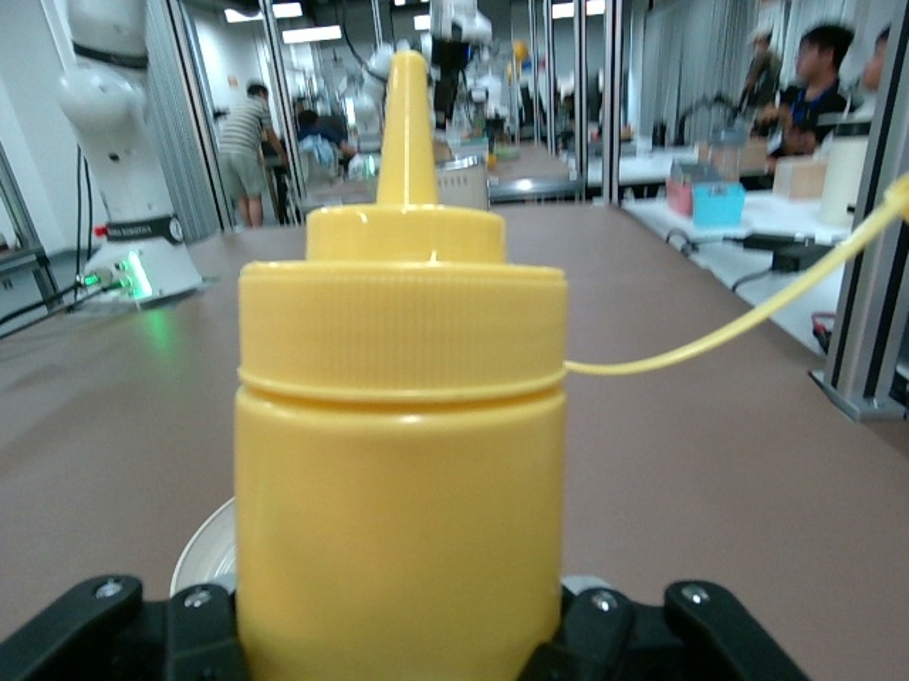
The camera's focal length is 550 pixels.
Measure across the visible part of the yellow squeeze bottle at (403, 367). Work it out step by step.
Actual size ≈ 5.1 cm
Opposite edges: (242, 365), (563, 369)
Apparent size = √((563 − 242)² + (369 − 365)²) = 321 px
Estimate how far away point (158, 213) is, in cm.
98.7
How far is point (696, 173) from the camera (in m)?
1.33
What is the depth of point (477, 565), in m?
0.08
